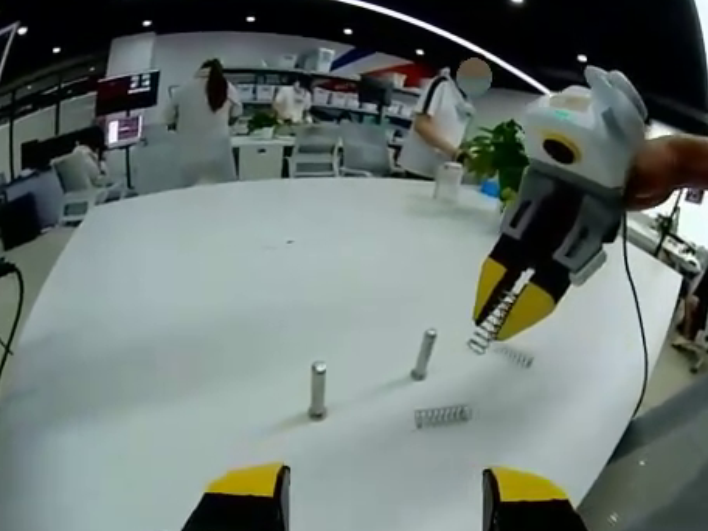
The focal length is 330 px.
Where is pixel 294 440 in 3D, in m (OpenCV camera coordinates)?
(-0.052, 0.140, 0.239)

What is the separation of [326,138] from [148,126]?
180.3 centimetres

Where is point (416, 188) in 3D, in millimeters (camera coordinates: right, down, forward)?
(245, -315, 1291)

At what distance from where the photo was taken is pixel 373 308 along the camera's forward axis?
1.428 feet

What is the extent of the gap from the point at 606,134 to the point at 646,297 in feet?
2.831

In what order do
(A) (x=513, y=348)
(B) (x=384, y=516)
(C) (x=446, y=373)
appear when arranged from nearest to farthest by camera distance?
(B) (x=384, y=516) → (C) (x=446, y=373) → (A) (x=513, y=348)

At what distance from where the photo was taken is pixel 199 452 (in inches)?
8.37

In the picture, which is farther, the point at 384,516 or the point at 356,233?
the point at 356,233

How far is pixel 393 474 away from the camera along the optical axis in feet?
0.708

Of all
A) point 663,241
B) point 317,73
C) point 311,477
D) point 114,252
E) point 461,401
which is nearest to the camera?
point 311,477

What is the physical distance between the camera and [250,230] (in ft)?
2.162

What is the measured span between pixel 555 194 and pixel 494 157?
0.689 metres

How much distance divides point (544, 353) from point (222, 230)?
0.623 m

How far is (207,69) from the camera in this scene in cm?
198.5

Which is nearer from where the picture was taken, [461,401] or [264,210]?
[461,401]

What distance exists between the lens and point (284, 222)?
71.8 centimetres

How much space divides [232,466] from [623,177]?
0.346m

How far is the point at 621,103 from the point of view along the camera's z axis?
4.98 inches

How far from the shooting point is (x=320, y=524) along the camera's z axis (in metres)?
0.174

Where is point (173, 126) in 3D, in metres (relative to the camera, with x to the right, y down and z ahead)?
(-1.413, -1.126, 2.128)

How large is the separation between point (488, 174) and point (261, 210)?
2.075ft

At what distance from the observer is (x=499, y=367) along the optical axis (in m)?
0.345

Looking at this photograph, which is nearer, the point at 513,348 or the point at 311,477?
the point at 311,477
